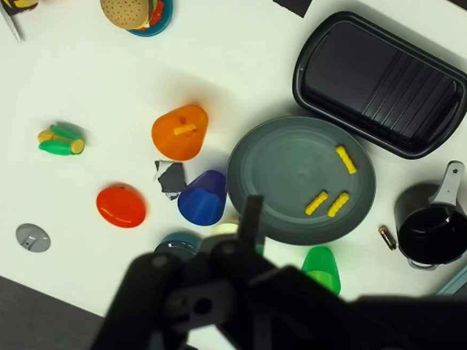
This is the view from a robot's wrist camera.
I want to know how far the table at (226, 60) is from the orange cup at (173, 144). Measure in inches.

Estimated: 6.0 inches.

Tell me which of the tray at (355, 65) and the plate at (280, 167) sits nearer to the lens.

The tray, by the look of it.

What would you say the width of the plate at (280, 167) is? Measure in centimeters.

About 24.8 centimeters.

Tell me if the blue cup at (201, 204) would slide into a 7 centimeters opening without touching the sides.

no

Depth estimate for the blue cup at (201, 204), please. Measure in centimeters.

Approximately 64.9 centimeters.

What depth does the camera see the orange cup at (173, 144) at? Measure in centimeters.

It's roughly 57.3 centimeters from the lens.

